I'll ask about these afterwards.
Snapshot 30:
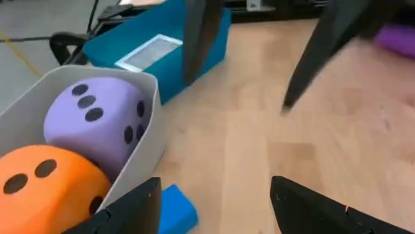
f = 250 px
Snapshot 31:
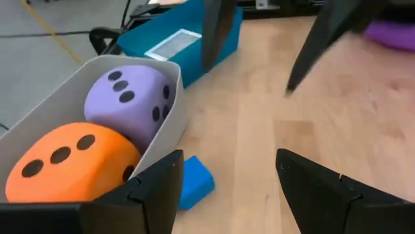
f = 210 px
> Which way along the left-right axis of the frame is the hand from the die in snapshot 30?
Right.
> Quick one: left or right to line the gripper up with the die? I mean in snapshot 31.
Left.
